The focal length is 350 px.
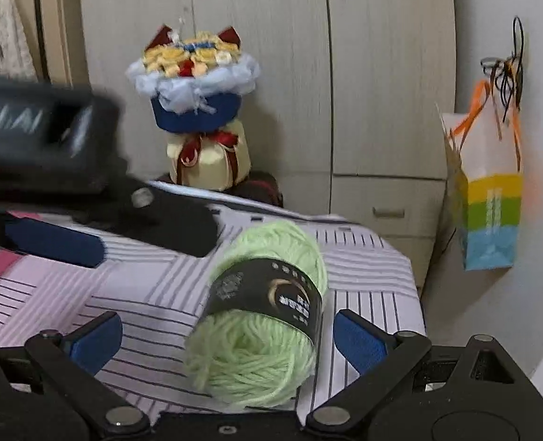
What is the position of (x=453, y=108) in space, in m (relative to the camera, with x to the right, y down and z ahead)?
(0.512, -0.313, 0.849)

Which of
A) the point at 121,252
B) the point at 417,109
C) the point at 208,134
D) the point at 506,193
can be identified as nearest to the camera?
the point at 121,252

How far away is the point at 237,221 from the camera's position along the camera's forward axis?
387 mm

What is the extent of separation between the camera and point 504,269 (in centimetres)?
60.3

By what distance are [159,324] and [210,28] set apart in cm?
83.4

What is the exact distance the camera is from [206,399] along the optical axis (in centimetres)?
18.0

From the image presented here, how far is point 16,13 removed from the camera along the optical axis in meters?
0.800

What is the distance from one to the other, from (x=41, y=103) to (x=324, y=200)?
98.7 cm

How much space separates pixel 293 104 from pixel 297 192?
257 millimetres

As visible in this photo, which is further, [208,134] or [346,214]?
[346,214]

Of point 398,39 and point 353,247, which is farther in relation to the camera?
point 398,39

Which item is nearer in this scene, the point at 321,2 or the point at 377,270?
the point at 377,270

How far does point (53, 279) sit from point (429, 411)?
0.332 metres

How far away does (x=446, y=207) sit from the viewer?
3.267ft

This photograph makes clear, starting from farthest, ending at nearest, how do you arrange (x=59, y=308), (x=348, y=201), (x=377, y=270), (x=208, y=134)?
1. (x=348, y=201)
2. (x=208, y=134)
3. (x=377, y=270)
4. (x=59, y=308)

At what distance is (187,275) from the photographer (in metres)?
0.289

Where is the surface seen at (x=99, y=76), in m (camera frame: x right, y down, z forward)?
(-0.501, -0.443, 0.896)

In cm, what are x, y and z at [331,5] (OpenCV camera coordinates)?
(17.0, -54.8, 76.8)

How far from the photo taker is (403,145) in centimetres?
91.6

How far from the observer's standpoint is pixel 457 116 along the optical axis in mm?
583

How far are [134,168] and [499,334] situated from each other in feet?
3.517

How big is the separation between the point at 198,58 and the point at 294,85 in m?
0.321

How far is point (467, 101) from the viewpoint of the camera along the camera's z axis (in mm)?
815
